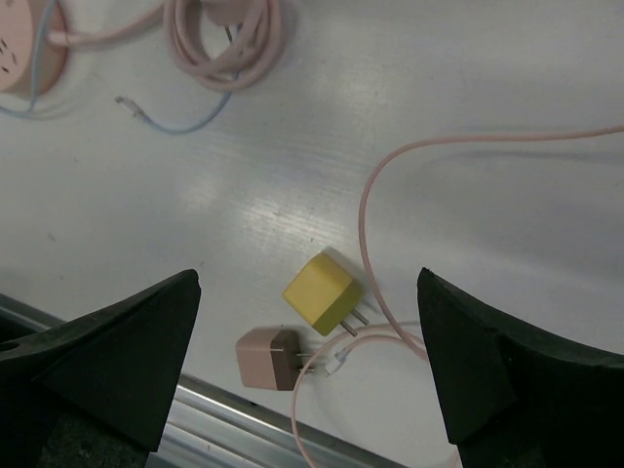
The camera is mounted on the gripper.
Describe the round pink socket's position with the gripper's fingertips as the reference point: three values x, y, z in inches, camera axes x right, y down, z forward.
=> -8.9, -6.3, 5.8
